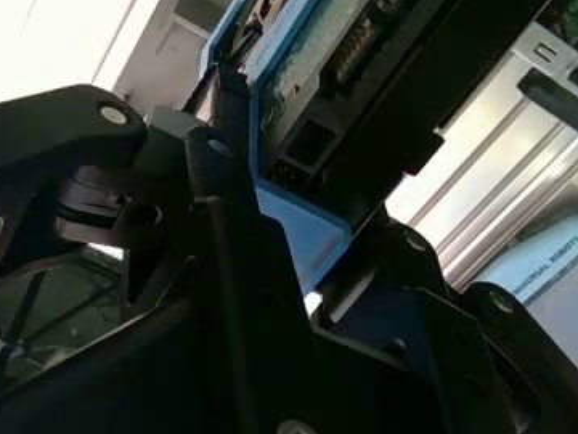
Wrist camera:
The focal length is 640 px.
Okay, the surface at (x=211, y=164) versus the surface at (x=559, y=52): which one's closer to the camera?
surface at (x=211, y=164)
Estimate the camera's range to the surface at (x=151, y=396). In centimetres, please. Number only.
7.0
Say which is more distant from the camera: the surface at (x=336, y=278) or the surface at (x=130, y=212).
surface at (x=336, y=278)
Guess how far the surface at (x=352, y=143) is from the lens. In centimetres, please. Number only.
12.6
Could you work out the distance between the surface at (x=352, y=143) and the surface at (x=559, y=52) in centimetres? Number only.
21.8
